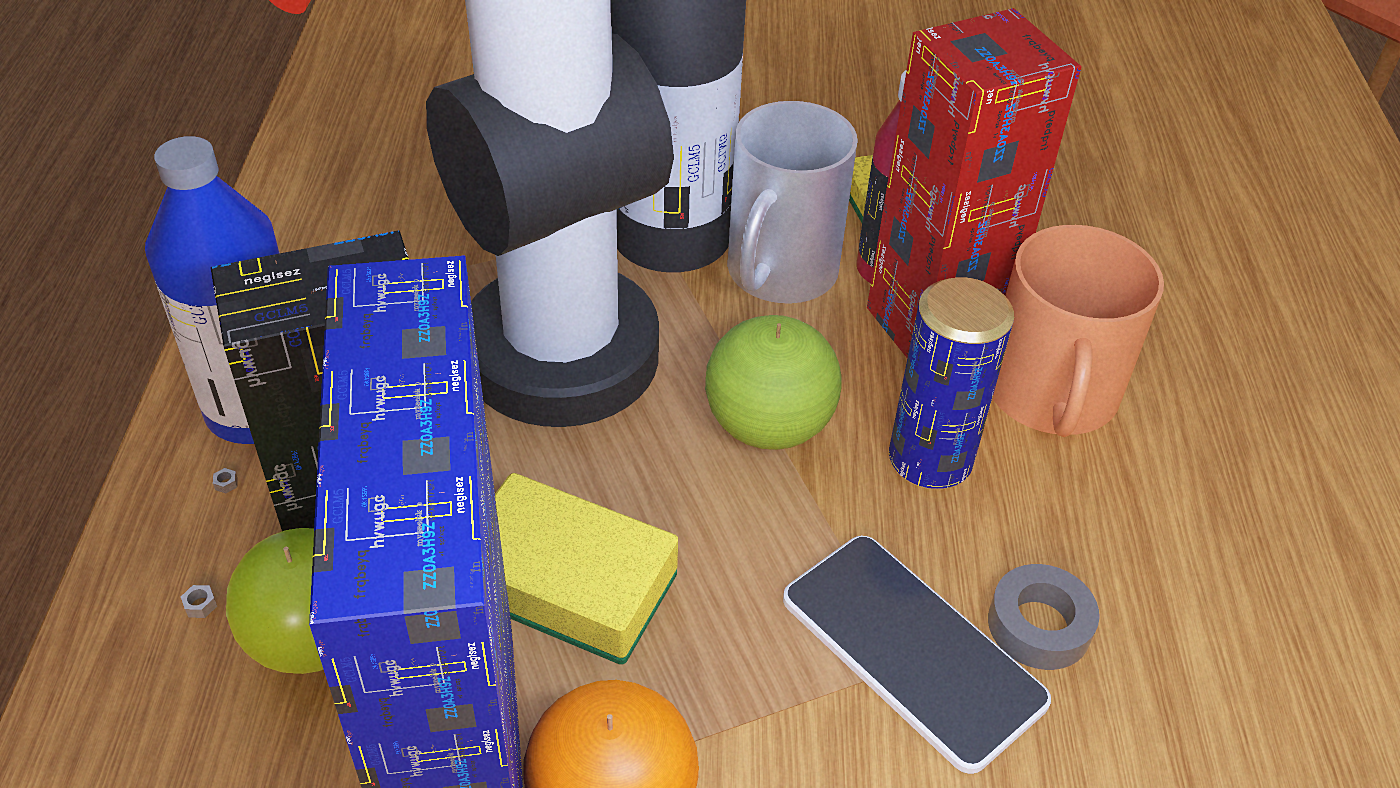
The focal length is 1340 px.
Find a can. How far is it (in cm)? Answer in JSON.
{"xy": [949, 381], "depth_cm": 75.2}
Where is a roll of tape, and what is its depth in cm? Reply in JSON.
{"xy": [1033, 638], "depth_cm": 73.0}
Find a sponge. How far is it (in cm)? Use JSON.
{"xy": [581, 567], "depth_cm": 73.1}
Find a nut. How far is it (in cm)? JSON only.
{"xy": [223, 476], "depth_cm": 81.0}
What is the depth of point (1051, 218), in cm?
101.2
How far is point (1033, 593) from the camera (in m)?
0.763
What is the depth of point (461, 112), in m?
0.710
